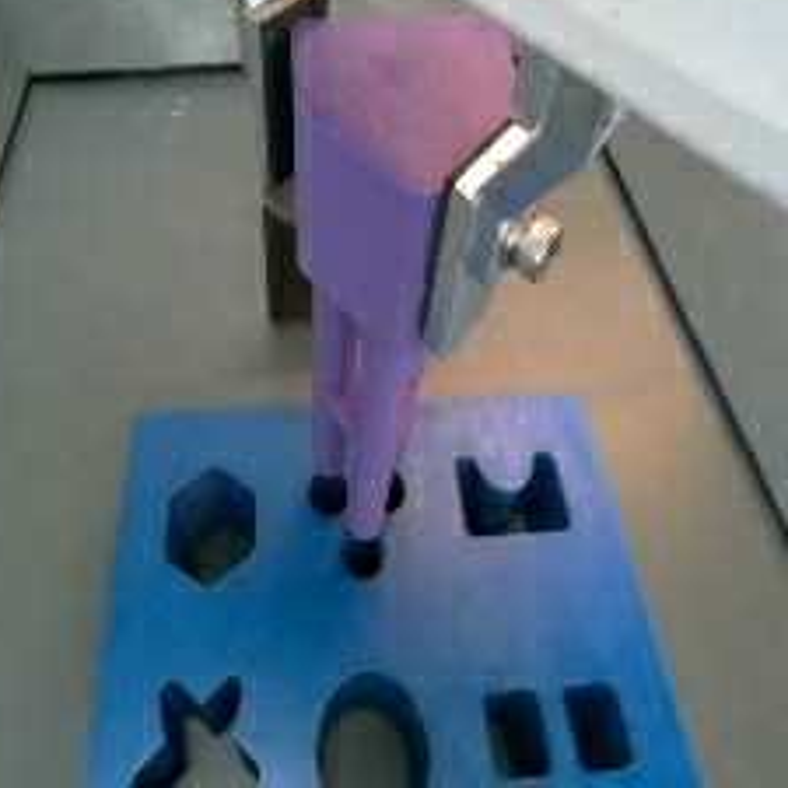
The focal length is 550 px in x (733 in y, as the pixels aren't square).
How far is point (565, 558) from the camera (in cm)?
24.4
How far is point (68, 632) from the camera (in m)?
0.27
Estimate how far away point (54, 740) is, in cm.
24.7
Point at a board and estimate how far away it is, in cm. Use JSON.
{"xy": [632, 611], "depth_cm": 23.3}
